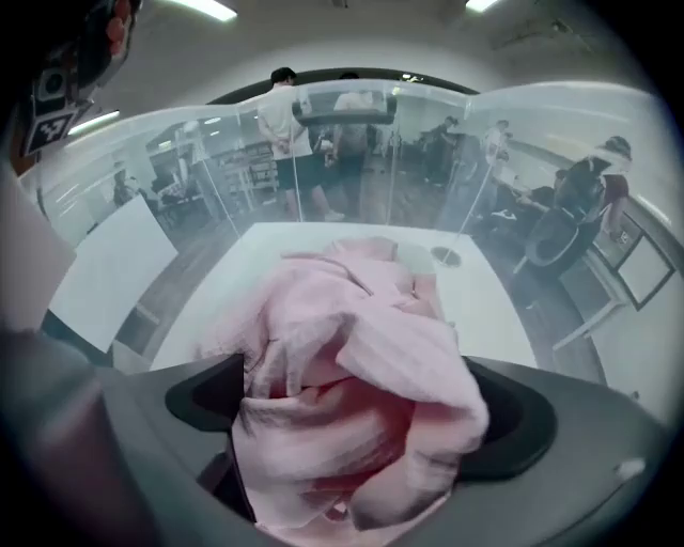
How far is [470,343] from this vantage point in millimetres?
216

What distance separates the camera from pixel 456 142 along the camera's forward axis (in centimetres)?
25.3

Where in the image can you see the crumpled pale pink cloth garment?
(352, 322)
